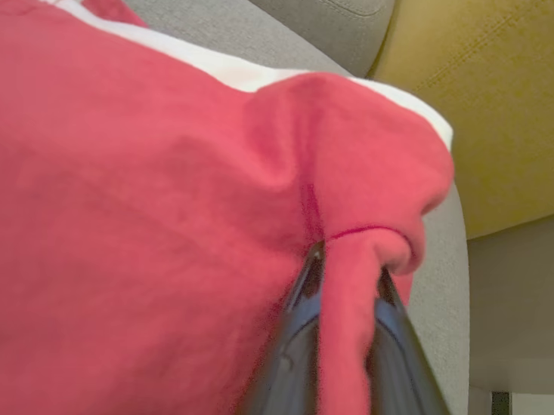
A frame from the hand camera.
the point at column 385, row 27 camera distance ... 43.1 cm
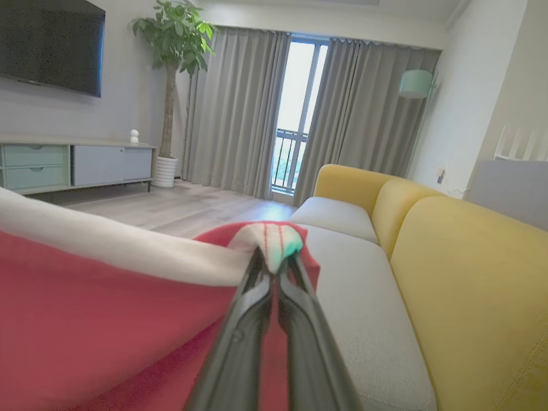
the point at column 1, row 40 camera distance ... 174.3 cm
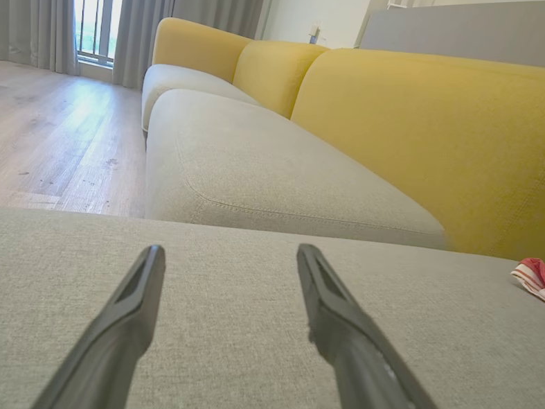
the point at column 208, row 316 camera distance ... 20.1 cm
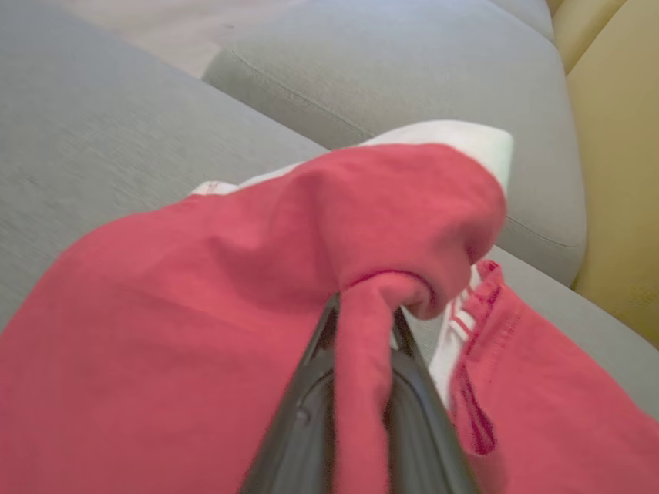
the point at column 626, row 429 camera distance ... 17.9 cm
